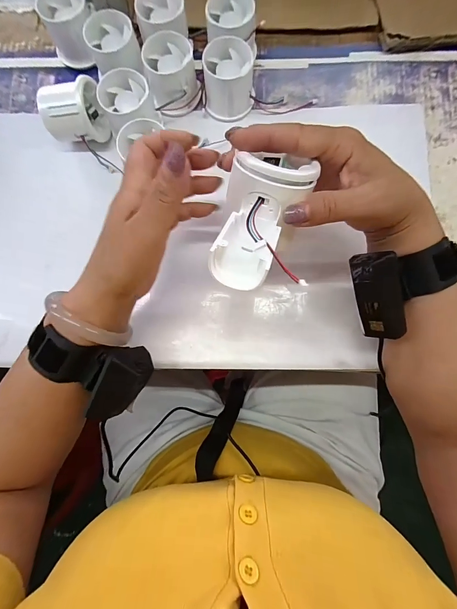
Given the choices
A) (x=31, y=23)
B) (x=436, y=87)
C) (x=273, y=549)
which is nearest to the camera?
(x=273, y=549)

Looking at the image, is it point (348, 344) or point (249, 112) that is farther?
point (249, 112)

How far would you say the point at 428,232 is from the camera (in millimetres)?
224

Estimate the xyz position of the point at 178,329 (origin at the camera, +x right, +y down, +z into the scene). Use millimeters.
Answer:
(-55, 28, 327)

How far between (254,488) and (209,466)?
0.12 m

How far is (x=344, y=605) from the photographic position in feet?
0.54

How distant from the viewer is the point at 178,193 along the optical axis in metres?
0.18

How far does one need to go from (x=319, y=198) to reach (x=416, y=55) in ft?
1.02

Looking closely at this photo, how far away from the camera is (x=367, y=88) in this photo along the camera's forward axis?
13.29 inches

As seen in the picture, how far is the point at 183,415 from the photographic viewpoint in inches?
17.21

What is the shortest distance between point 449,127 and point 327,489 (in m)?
0.39

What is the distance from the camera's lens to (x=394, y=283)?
0.23 meters

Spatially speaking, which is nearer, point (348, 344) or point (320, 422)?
point (348, 344)

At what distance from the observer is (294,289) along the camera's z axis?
0.32 meters

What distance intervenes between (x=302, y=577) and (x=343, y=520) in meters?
0.05

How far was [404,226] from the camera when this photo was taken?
0.736 ft

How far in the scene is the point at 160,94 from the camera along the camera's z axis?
32.6 cm

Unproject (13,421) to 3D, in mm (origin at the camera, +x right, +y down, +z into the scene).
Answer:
(-171, 93, 236)

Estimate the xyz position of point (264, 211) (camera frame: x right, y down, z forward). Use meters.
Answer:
(0.024, -0.062, 0.198)

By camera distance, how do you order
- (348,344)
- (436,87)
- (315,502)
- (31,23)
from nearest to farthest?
(315,502), (348,344), (436,87), (31,23)

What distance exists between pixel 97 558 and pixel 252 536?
99mm

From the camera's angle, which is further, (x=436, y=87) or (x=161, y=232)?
(x=436, y=87)

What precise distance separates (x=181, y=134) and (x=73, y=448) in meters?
0.32
